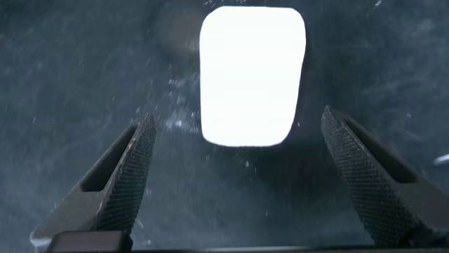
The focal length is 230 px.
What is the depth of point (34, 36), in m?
0.149
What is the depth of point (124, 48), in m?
0.150
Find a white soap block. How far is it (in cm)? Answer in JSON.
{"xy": [251, 36], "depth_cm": 12.2}
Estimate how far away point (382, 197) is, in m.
0.074
